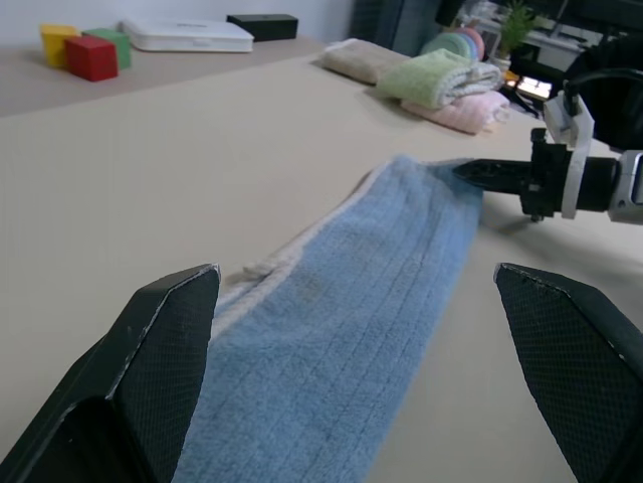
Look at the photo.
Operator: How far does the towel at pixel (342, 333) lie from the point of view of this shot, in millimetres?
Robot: 220
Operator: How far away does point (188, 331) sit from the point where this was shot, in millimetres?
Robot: 81
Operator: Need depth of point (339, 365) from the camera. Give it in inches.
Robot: 8.1
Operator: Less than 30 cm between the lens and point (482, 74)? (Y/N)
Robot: N.
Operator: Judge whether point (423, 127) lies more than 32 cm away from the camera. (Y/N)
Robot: Y.
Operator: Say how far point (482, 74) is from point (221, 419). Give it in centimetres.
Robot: 60.4
